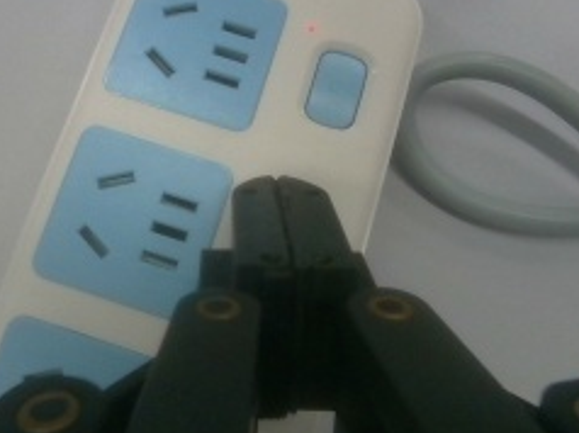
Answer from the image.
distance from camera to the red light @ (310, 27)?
12.2cm
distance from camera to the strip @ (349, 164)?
11.6cm
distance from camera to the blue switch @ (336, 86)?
11.9cm
